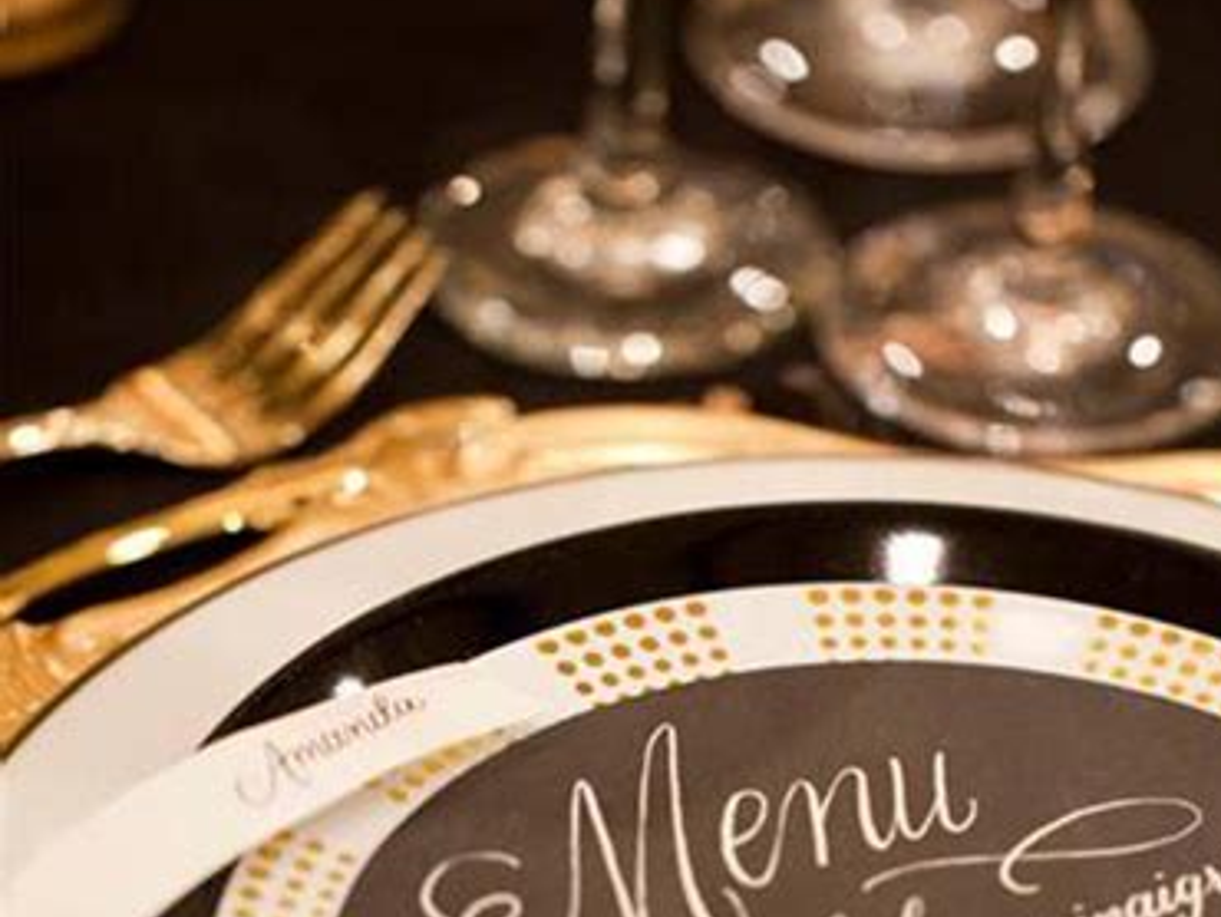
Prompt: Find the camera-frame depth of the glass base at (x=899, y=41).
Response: Approximately 0.924 meters.

